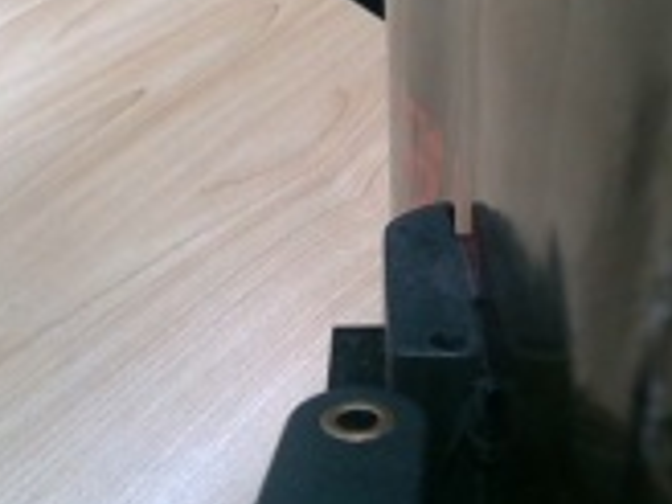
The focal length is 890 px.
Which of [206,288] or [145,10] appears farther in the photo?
[145,10]

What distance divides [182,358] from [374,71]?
0.638 feet

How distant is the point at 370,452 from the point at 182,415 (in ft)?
0.817

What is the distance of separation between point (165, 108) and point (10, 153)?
70 millimetres

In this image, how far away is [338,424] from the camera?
74 mm

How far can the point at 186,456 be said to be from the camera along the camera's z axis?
0.988 feet

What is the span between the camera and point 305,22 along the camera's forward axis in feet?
1.500

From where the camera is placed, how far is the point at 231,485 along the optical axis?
11.75 inches

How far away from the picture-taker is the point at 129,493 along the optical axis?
289 millimetres

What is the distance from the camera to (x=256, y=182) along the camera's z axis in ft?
1.257

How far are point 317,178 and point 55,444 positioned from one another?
0.160 metres

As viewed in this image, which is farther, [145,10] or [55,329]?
[145,10]

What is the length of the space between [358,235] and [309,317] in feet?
0.162

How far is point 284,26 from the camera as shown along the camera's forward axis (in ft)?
1.483

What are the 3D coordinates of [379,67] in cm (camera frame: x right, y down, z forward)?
(2.2, -9.4, 45.1)

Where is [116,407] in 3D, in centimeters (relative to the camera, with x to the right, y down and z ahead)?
(-7.3, 5.2, 30.5)

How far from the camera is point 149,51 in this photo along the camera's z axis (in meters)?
0.416

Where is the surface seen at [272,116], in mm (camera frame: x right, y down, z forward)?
(-29, -62, 410)

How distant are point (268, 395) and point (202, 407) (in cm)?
2.4

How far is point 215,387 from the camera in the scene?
31.9 centimetres
